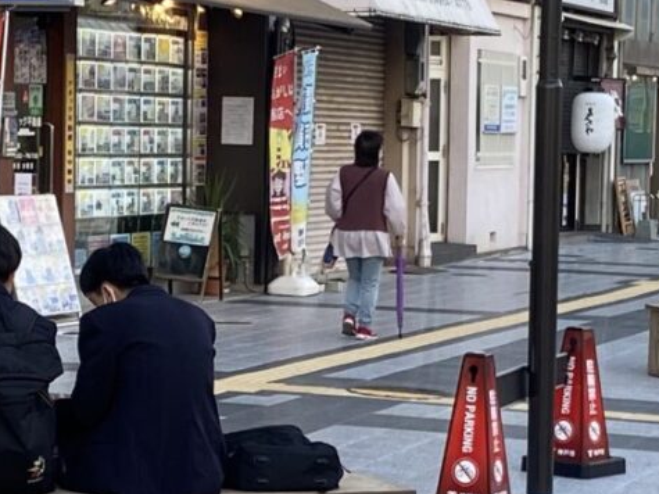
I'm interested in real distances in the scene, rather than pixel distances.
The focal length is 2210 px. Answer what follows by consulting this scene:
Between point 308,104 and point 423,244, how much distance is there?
4.60 metres

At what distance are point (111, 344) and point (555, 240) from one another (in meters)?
3.78

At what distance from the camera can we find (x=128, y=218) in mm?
20241

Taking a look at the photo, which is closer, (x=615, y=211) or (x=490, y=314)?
(x=490, y=314)

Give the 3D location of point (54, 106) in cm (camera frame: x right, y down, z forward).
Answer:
(-232, -119, 1858)

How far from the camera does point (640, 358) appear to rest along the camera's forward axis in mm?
16626

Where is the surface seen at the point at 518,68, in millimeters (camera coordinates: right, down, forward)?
(2579, -2437, 30439)

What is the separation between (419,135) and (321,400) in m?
12.7

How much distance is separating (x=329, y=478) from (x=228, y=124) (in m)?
14.8

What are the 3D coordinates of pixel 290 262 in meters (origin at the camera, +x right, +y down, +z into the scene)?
(-0.39, 0.16, 21.98)

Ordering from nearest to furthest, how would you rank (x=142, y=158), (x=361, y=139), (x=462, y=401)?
(x=462, y=401) < (x=361, y=139) < (x=142, y=158)

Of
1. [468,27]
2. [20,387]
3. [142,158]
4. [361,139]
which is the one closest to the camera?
[20,387]

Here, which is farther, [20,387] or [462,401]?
[462,401]

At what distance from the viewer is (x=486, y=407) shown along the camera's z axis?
31.5ft

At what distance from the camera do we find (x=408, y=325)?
19.0 metres

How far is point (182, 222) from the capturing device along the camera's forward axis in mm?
20448

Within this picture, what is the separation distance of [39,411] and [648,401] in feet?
25.9

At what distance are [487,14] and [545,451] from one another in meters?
16.6

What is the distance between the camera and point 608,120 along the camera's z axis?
33.7m

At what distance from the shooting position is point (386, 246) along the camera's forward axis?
17.2m

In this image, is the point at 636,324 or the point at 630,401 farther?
the point at 636,324

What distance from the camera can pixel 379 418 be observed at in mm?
13005

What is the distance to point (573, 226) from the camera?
1415 inches
